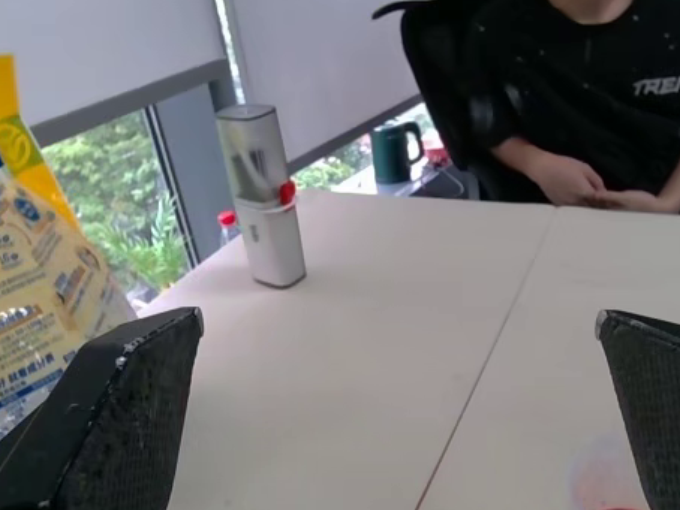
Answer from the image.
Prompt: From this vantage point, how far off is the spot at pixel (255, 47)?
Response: 1.036 metres, roughly.

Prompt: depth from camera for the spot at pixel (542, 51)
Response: Approximately 0.962 metres.

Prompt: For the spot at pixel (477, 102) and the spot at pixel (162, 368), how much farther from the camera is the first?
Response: Close to 0.940 metres.

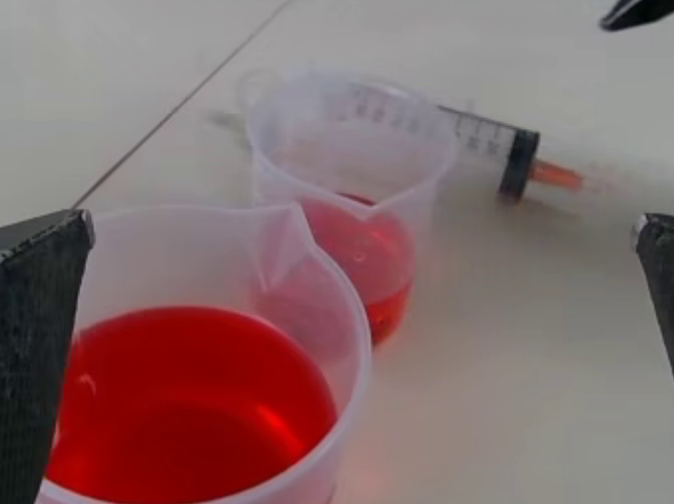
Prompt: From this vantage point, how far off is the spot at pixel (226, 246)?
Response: 0.223 metres, roughly.

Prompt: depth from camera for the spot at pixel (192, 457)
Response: Approximately 0.237 metres.

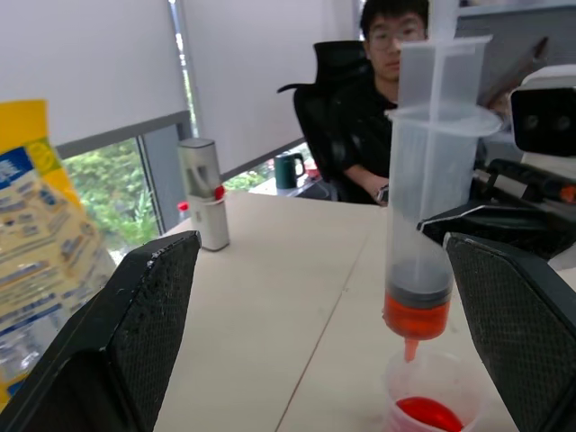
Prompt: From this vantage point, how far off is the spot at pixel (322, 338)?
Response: 0.415 metres, roughly.

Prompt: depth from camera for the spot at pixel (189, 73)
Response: Approximately 0.964 metres.

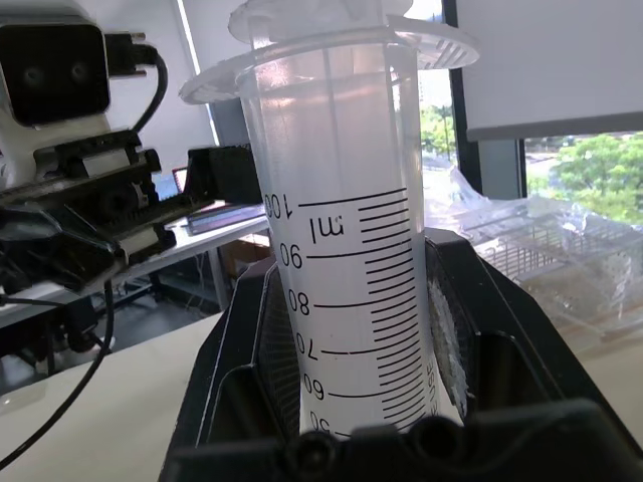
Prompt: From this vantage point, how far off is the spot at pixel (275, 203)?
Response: 0.080 metres, roughly.

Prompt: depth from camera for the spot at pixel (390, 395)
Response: Approximately 0.085 metres.

